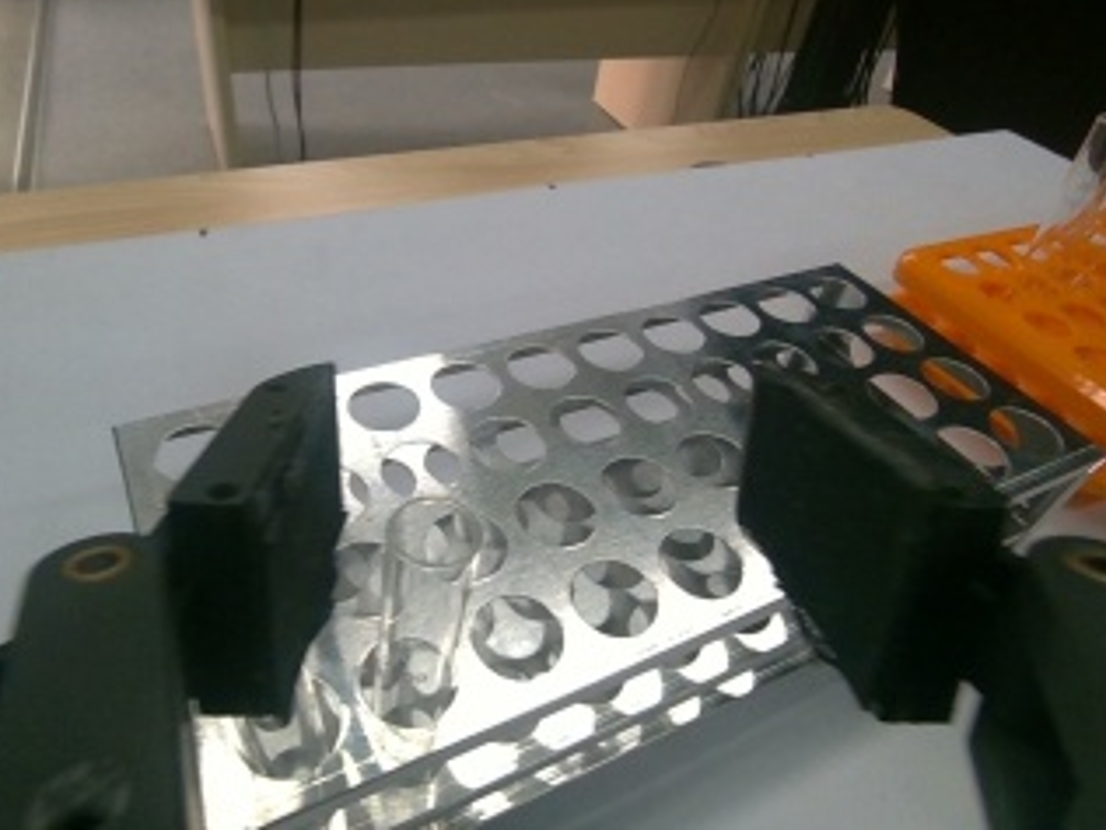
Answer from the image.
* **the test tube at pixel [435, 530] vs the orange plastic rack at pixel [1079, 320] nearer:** The test tube.
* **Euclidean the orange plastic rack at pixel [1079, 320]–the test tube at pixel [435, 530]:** 30.5 cm.
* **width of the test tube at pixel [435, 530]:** 1.5 cm.
